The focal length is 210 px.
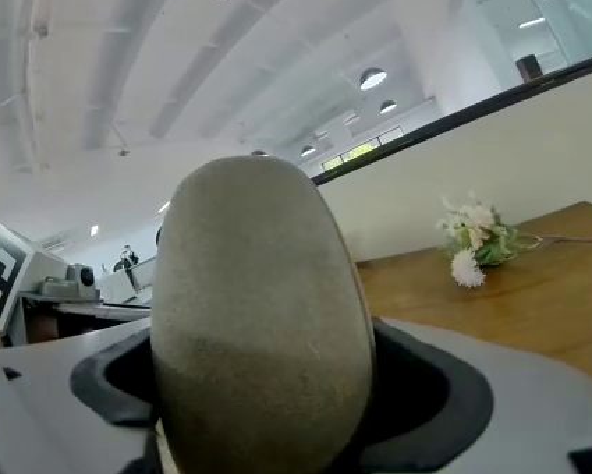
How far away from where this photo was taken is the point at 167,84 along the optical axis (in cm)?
257.9

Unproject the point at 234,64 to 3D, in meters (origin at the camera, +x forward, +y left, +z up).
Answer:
(2.881, 1.023, 3.008)

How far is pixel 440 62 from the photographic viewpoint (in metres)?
2.501

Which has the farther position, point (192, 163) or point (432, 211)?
point (192, 163)

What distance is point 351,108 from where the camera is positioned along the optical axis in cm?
547.3

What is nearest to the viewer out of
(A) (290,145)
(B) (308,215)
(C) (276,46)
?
(B) (308,215)

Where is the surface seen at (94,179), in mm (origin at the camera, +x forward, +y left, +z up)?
(2970, 3968, 1060)

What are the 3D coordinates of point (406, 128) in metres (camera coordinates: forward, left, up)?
(5.145, -3.143, 2.931)

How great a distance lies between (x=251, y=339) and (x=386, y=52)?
226.14 inches

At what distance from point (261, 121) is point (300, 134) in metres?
1.551

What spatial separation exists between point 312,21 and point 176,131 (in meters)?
3.566

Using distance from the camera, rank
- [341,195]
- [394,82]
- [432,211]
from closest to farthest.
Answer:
[432,211]
[341,195]
[394,82]

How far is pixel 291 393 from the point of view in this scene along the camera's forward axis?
2.94 inches

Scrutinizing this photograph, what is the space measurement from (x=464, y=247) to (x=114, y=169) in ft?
16.866

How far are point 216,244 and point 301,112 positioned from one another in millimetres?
5995

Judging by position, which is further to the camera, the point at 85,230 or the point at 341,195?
the point at 85,230

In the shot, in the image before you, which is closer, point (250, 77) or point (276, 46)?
point (276, 46)

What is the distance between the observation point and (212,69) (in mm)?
2760

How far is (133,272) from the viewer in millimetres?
2070

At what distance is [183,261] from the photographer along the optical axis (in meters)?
0.079

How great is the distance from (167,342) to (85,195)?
16.478ft

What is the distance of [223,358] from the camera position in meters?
0.074

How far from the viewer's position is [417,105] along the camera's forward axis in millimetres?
4517
